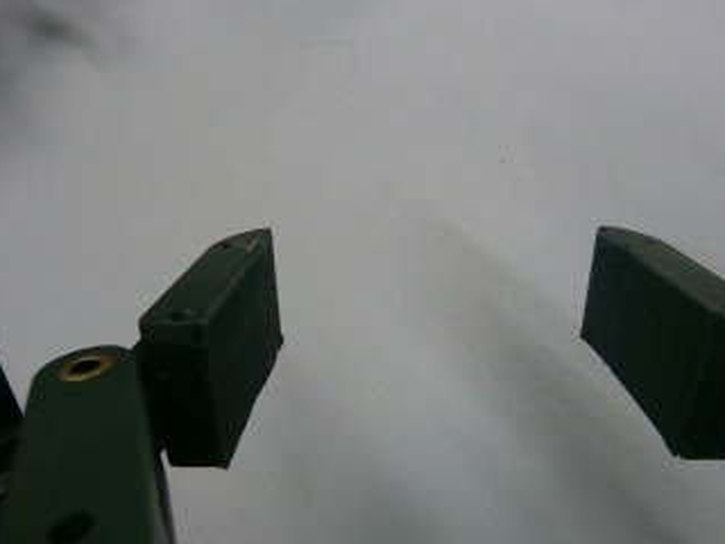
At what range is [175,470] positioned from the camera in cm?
15.8

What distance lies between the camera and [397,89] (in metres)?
0.20

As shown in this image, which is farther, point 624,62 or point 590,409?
point 624,62

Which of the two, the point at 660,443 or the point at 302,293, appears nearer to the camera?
the point at 660,443

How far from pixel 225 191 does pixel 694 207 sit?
0.17 metres

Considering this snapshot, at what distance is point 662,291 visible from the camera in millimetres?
79

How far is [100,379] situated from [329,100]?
0.17 meters

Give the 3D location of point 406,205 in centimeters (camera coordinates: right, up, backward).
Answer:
(1.6, 2.3, -17.2)

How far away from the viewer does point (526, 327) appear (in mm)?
137

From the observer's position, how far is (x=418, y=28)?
0.21m

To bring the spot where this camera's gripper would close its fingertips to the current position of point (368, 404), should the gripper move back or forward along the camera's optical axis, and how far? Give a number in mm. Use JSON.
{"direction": "forward", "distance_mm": 34}

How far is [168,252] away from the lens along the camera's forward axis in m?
0.20

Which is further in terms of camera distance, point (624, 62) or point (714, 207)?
point (624, 62)

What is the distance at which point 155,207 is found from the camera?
218mm

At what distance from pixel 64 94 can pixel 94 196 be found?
0.303 ft

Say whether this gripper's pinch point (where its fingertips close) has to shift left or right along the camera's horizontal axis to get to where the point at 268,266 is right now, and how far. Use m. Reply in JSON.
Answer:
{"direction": "left", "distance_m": 0.036}

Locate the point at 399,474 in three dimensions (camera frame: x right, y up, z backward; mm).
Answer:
(10, -55, -133)

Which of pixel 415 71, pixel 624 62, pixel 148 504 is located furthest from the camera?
pixel 415 71

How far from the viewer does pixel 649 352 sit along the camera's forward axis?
83 millimetres

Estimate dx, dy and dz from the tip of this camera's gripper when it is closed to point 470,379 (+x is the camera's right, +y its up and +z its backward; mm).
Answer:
(14, -22, -26)

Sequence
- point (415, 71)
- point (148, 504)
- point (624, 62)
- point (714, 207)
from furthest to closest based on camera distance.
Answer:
1. point (415, 71)
2. point (624, 62)
3. point (714, 207)
4. point (148, 504)

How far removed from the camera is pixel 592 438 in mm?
119

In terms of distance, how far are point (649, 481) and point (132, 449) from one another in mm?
112

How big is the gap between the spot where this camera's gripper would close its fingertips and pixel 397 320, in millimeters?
43

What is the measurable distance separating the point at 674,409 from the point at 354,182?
5.26 inches

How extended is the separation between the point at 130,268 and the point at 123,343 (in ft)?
0.11

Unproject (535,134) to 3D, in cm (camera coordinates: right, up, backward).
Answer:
(6.0, 4.8, -16.7)
